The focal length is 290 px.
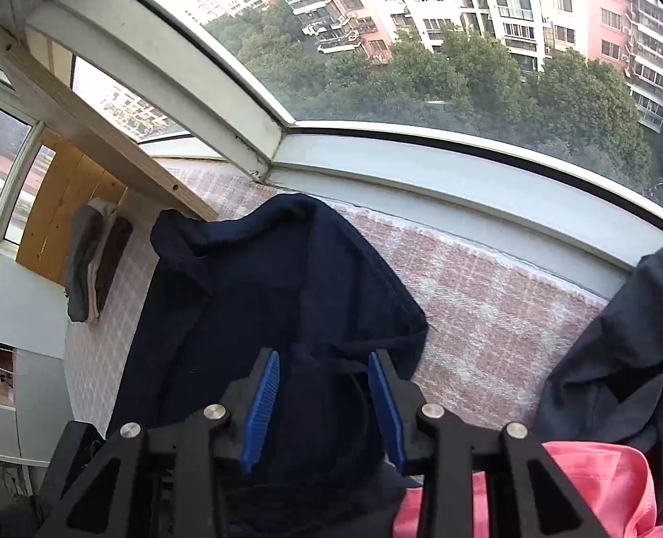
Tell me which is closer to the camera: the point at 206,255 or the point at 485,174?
the point at 485,174

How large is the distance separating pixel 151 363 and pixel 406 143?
1.162 feet

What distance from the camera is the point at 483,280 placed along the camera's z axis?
174 mm

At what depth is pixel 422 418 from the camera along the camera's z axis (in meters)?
0.069

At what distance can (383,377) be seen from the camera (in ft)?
0.306

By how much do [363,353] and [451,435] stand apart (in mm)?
123

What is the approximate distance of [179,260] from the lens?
274 mm

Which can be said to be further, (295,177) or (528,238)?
(295,177)

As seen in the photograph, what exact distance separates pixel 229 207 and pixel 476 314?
0.283m

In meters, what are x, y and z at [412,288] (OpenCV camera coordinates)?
(0.056, 0.014, 0.198)

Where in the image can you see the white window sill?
(416,178)

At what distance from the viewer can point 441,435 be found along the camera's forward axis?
0.061 metres

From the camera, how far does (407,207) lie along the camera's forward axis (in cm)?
21.6

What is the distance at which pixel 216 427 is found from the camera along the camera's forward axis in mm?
64

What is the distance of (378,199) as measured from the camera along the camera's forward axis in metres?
0.231

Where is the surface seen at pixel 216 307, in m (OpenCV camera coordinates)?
(-0.113, 0.038, 0.268)

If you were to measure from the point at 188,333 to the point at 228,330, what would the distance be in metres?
0.064

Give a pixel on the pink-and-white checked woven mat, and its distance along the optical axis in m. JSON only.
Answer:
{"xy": [486, 324], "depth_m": 0.165}

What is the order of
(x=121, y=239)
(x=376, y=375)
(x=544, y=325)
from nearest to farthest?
(x=376, y=375) < (x=544, y=325) < (x=121, y=239)
